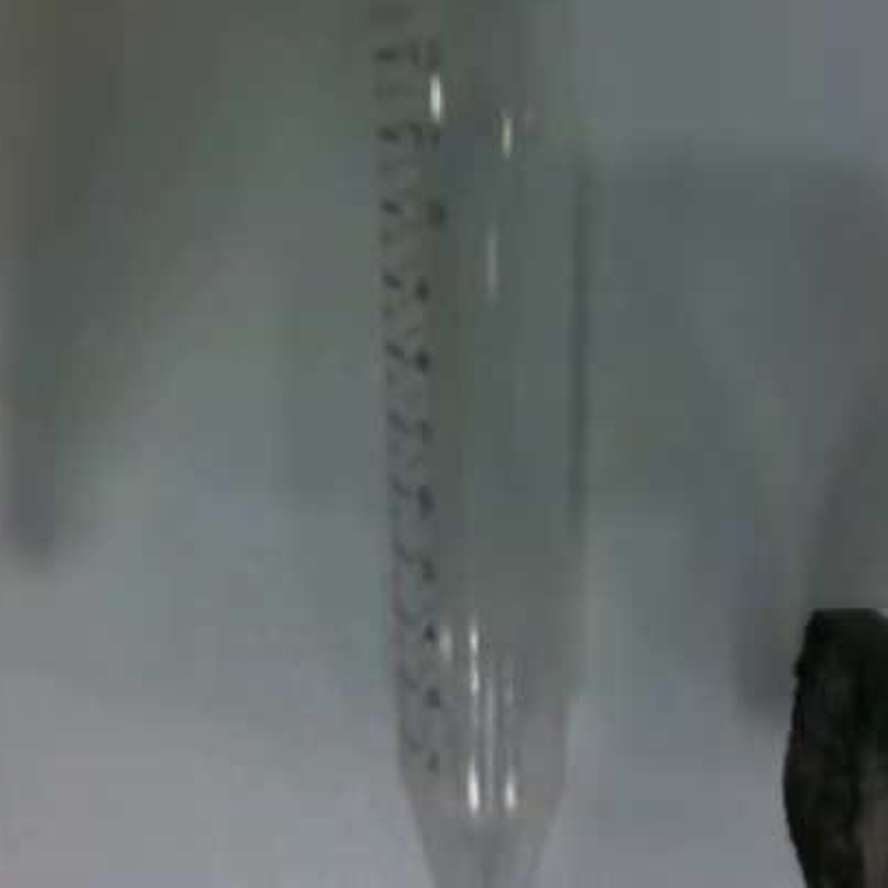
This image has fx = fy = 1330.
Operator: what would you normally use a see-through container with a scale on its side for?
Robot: it's normally used for holding and measuring liquids.
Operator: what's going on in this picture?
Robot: a clear tube with dark graduation marks and a tapered bottom stands upright against a plain greyish background, with a dark object poking in at the lower right edge.
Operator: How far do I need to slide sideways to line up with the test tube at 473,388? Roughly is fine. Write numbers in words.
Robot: Eleven millimetres to the right.
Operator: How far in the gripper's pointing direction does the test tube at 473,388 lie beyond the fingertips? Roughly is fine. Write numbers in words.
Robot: Fourteen millimetres.
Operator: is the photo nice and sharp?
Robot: no, it's pretty blurry and a bit dim.
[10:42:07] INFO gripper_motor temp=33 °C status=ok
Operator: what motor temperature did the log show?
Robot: the log showed 33 °C.
